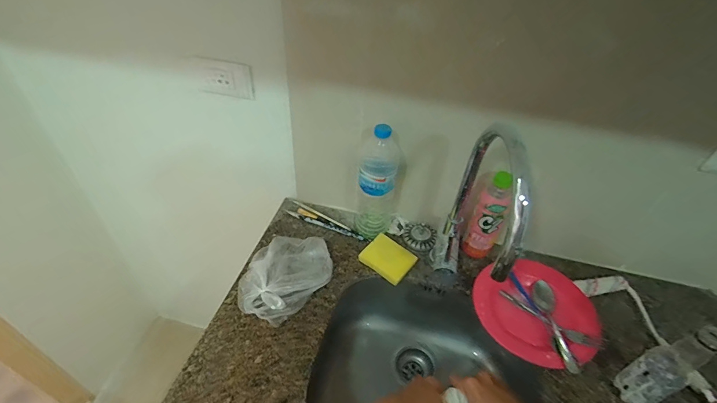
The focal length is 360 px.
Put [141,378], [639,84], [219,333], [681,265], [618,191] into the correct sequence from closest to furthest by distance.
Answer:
1. [639,84]
2. [219,333]
3. [618,191]
4. [681,265]
5. [141,378]

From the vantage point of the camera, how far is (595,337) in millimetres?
639

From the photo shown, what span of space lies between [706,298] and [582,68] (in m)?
0.586

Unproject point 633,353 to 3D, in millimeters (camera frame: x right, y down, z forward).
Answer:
(482, 268, 645)

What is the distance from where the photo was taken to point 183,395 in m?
0.559

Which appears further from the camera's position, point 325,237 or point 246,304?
point 325,237

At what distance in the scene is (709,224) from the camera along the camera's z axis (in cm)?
71.7

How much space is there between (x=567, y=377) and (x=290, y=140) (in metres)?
0.676

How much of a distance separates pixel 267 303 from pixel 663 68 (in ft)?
2.103

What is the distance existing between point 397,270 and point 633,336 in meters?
0.441

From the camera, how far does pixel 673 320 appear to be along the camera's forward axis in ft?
2.236

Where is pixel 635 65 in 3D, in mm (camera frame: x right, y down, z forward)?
(292, -144, 389)

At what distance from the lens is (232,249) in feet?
4.212

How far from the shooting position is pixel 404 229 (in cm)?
83.2

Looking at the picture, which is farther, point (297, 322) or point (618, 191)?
point (618, 191)

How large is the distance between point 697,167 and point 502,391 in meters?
0.478

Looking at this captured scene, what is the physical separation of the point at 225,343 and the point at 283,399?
5.58 inches

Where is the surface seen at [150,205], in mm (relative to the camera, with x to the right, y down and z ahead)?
(-656, 14, 1130)

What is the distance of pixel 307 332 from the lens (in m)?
0.647

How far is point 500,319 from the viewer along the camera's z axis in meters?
0.663

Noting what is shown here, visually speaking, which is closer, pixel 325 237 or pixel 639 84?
pixel 639 84

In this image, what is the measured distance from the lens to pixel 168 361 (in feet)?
4.642

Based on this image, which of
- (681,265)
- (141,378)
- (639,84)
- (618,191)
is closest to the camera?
(639,84)
